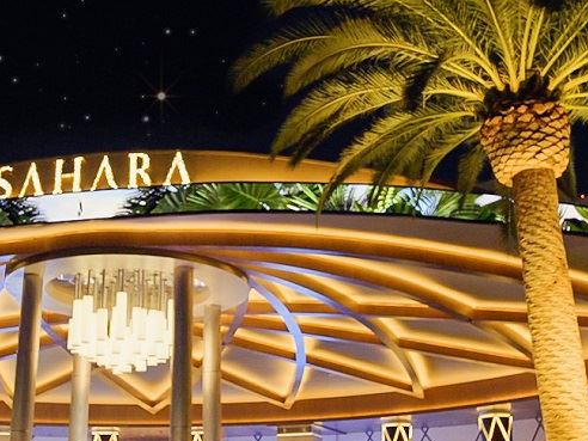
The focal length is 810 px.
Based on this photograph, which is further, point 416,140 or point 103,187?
point 103,187

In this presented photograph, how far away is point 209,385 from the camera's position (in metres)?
27.1

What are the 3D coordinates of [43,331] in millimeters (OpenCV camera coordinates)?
(-10576, 4699, 33217)

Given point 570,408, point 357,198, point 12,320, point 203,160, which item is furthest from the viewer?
point 12,320

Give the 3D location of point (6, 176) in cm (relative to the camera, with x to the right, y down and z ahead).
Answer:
(-880, -135, 2405)

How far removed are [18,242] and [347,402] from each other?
23413 millimetres

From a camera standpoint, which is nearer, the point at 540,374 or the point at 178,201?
the point at 540,374

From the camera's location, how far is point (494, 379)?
3739 centimetres

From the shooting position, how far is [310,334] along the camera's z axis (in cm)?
3378

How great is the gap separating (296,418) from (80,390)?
17.7m

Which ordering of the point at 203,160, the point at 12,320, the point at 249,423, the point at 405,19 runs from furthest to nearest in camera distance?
the point at 249,423
the point at 12,320
the point at 203,160
the point at 405,19

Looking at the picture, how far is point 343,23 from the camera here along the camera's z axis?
49.5 ft

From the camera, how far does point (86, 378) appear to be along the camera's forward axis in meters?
27.5

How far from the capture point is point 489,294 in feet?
90.8

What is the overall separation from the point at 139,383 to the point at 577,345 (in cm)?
3108

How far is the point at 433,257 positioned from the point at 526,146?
10222 millimetres

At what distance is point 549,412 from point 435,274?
13.4m

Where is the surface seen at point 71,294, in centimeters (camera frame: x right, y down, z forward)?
(-786, 261, 2783)

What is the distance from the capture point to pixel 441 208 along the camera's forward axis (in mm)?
20153

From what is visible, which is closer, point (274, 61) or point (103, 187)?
point (274, 61)

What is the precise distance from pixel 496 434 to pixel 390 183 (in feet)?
65.3

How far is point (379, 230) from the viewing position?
22.1 m

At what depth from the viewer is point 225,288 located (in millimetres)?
27186
